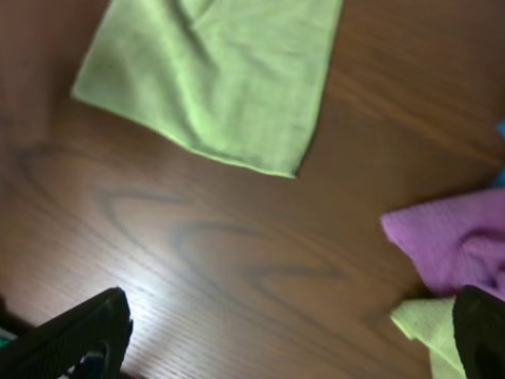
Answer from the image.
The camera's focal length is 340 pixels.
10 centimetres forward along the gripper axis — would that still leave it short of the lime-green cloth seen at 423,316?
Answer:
Yes.
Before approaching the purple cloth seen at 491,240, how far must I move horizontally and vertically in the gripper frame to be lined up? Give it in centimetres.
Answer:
Right 20.7 centimetres, down 12.0 centimetres.
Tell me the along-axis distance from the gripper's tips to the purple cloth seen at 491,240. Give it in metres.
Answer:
0.221 metres.
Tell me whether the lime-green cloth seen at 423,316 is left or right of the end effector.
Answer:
Right.
